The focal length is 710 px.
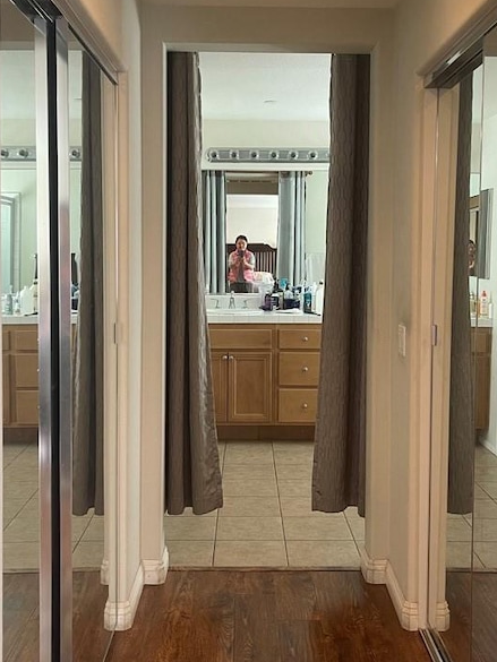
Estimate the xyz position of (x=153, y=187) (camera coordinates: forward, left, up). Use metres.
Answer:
(2.81, 0.38, 0.58)

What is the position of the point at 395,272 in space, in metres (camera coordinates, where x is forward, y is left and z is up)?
(2.86, -0.60, 0.24)

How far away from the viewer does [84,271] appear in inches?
81.8

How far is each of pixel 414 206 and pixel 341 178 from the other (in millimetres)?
660

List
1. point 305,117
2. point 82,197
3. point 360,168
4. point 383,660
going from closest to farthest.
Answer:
point 82,197, point 383,660, point 360,168, point 305,117

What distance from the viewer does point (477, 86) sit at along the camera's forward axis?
2.09 meters

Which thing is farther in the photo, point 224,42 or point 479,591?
point 224,42

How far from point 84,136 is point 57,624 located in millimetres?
1334

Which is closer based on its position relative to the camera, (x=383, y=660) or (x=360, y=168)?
(x=383, y=660)

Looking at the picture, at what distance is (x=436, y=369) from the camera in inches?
99.6

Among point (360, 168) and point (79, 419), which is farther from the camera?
point (360, 168)

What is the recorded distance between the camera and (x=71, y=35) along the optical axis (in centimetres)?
183

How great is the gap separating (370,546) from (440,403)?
0.88 m

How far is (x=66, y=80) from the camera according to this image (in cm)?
179

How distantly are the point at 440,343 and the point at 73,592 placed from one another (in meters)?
1.42

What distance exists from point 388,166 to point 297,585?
70.5 inches

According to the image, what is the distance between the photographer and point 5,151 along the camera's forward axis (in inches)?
54.4

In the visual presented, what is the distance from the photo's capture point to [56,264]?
1763mm

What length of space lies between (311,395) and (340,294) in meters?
1.95

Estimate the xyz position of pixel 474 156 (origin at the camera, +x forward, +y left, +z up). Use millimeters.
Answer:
(2125, -696, 535)

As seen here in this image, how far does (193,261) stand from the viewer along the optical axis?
3161 mm

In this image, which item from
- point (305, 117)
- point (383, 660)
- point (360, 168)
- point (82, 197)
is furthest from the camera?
point (305, 117)

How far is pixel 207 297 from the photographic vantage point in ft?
19.1
